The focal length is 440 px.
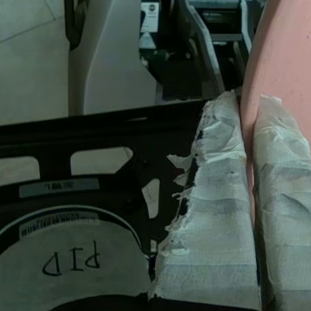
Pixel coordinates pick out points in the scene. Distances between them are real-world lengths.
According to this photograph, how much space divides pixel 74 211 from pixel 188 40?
0.714 metres

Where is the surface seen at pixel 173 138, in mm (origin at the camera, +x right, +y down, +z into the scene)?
(10, -10, 247)

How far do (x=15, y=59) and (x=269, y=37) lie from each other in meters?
1.051

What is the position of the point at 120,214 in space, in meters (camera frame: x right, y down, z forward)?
(-0.017, 0.030, 0.231)

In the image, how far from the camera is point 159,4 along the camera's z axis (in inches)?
34.44

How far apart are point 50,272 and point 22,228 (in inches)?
1.14

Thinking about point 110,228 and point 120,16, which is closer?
point 110,228

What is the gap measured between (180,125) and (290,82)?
0.357 feet

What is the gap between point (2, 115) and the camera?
3.832 feet

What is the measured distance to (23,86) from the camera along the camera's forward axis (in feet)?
3.731

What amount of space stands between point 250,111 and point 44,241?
0.129 meters

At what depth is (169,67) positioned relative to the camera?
953 mm

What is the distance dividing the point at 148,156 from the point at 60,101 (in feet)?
3.202

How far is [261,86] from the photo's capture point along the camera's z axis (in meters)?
0.132

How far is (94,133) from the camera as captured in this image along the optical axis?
245 millimetres

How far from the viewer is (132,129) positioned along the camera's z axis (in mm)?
244

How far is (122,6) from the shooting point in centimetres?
81.8

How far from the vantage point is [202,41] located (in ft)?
2.695

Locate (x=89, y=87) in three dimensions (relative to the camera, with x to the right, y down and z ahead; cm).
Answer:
(-12.8, -13.5, 88.6)
